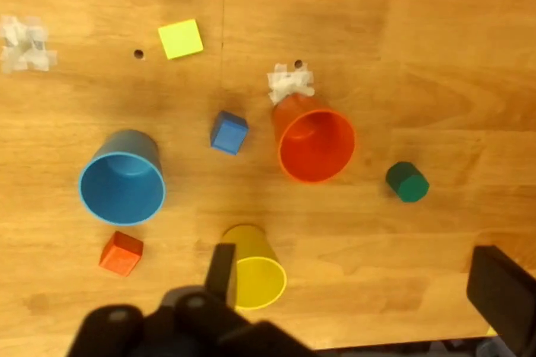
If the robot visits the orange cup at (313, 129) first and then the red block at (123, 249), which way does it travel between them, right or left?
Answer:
left
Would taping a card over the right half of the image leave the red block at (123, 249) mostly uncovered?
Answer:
yes
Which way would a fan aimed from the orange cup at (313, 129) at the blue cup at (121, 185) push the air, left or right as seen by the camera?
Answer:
left
